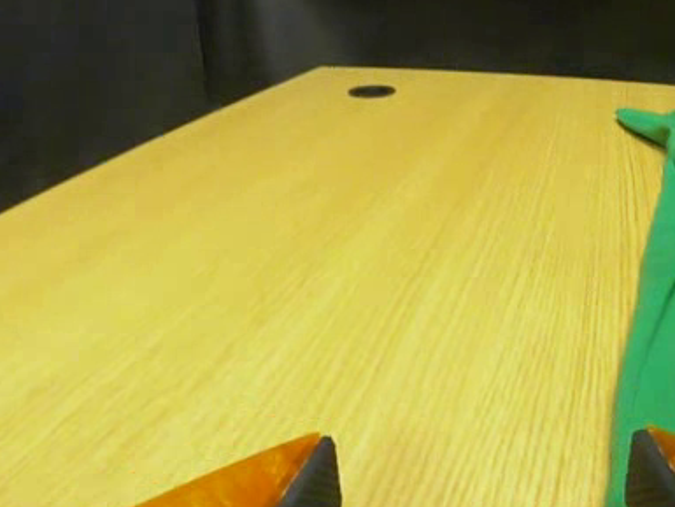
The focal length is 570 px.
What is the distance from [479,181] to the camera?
399 mm

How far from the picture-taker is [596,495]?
0.538 feet

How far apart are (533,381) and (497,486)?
60 mm

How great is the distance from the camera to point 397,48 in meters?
0.75

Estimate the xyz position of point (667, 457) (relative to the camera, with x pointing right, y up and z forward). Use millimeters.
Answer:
(77, -63, 116)

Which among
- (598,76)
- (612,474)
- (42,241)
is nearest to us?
(612,474)

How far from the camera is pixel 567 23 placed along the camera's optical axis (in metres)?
0.62

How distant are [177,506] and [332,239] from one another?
0.25 meters

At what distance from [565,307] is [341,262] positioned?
0.420ft

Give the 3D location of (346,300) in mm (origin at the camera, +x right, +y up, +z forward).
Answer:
(4, -28, 288)

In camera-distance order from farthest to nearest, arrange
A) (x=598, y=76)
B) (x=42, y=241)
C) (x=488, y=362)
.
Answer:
(x=598, y=76) → (x=42, y=241) → (x=488, y=362)

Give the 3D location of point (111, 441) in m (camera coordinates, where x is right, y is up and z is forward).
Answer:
(-0.096, -0.090, 0.209)

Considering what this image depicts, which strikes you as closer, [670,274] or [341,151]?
[670,274]

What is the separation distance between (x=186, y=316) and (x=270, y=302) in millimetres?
45

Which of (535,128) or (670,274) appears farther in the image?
(535,128)

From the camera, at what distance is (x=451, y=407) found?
0.21 metres

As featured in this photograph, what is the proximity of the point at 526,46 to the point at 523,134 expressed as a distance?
0.903 ft

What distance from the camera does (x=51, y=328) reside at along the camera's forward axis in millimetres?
278

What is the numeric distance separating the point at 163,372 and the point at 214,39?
2.480ft

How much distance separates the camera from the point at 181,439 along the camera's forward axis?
211mm

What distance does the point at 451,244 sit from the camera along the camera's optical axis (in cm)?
32.5

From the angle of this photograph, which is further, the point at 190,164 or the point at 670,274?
the point at 190,164

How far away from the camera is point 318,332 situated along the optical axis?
26.7cm
